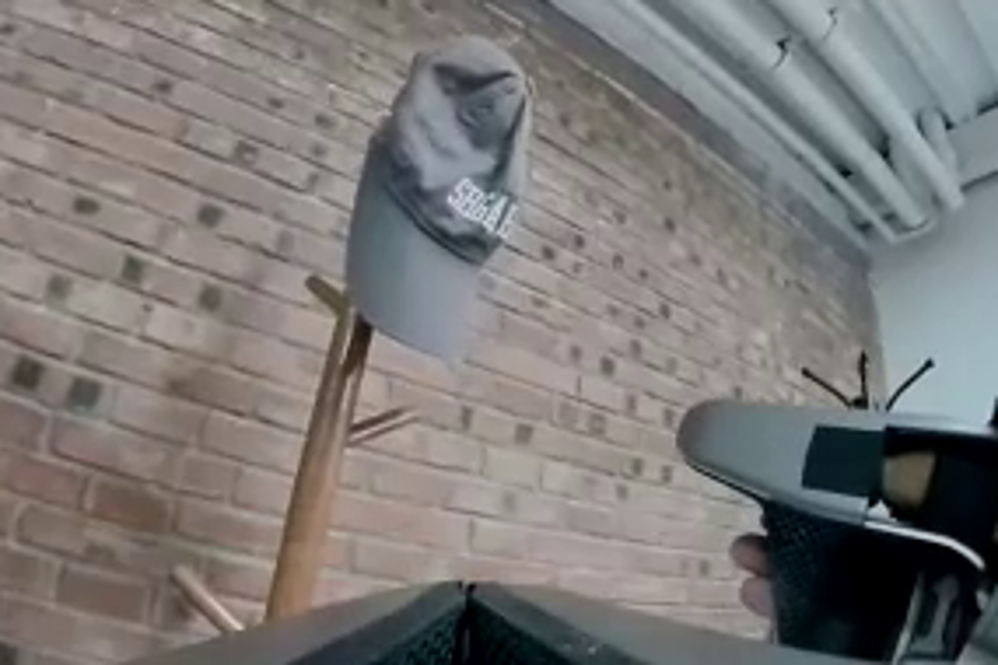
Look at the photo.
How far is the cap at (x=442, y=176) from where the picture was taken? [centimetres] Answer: Roughly 36.5 cm.
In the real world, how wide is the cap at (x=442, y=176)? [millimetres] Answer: It measures about 114 mm.
